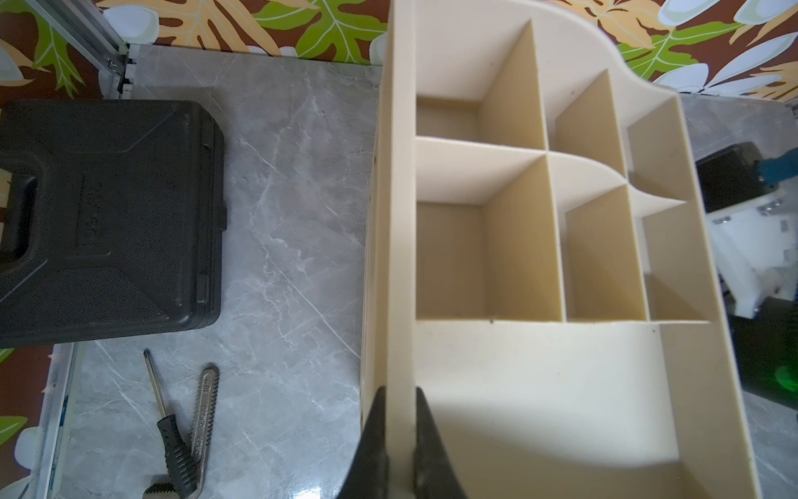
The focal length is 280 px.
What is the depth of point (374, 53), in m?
0.423
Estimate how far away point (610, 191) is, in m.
0.147
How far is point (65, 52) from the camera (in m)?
0.346
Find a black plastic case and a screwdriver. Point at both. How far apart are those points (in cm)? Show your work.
Black plastic case: at (117, 212), depth ≈ 27.4 cm
Screwdriver: at (181, 466), depth ≈ 27.6 cm
Difference across the image ≈ 24.3 cm
Depth difference = 27.6 - 27.4 = 0.2 cm
Total distance = √(difference across the image² + depth difference²) = √(24.3² + 0.2²) = 24.3 cm
